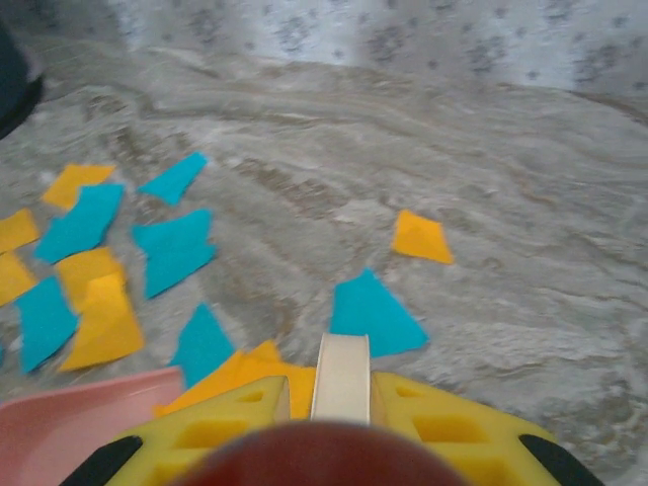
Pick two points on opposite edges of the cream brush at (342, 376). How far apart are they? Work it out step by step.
Physical span ≈ 1.2 cm
Edges: (316, 375), (370, 379)
Span in pixels = √((370 - 316)² + (379 - 375)²) = 54 px
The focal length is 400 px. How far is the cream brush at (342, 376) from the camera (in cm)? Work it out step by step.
Distance = focal length × physical span / span in pixels = 400 × 1.2 / 54 = 8.9 cm
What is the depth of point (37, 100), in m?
0.47
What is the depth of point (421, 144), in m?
0.42
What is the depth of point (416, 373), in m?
0.28
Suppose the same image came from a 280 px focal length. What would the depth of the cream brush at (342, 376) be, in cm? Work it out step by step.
Distance = focal length × physical span / span in pixels = 280 × 1.2 / 54 = 6.2 cm
